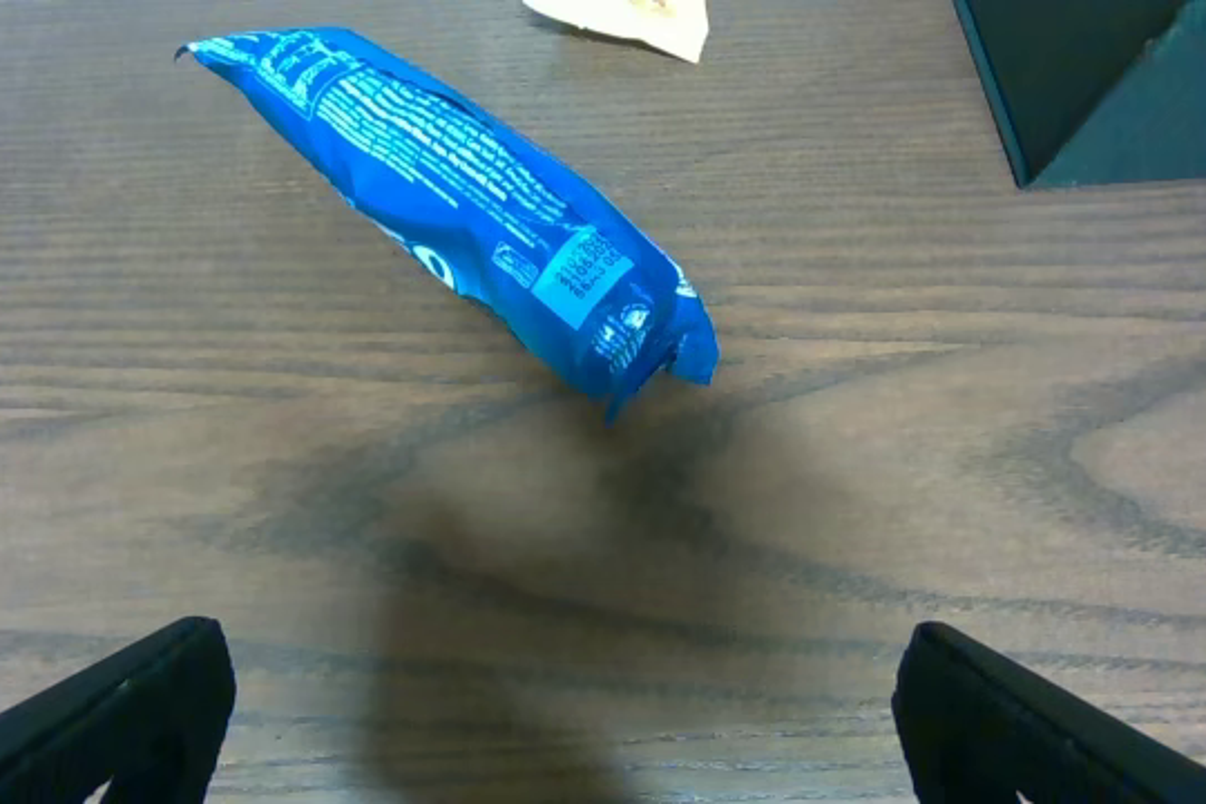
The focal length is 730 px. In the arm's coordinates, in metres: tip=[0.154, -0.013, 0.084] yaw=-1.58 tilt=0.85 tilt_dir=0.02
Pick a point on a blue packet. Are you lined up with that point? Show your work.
Blue packet: at (490, 211)
Going straight down, the gripper lands at: (562, 681)
Gap right in the image ≈ -0.020 m
Gap up in the image ≈ 0.114 m
Image right, in the arm's axes = (cos(yaw), sin(yaw)) = (cos(-1.58), sin(-1.58)) = (-0.009, -1.000)
Image up, in the arm's axes = (-sin(yaw), cos(yaw)) = (1.000, -0.009)
Move = gap right × image right + gap up × image up = -0.020 × (-0.009, -1.000) + 0.114 × (1.000, -0.009) = (0.114, 0.019) m
New position = tip + move = (0.154, -0.013) + (0.114, 0.019) = (0.268, 0.006) m
Distance to move = √(0.114² + 0.019²) = 0.116 m
Lined up (within 0.02 m)? 0.116 ≥ 0.02, so no
